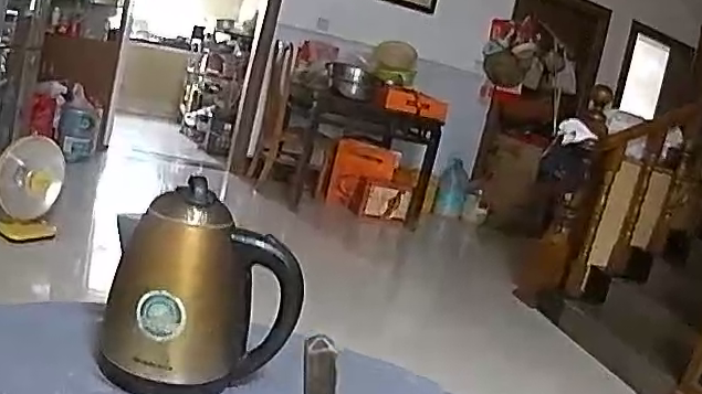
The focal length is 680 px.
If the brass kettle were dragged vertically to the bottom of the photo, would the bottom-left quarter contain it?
yes

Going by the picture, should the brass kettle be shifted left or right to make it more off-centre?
left

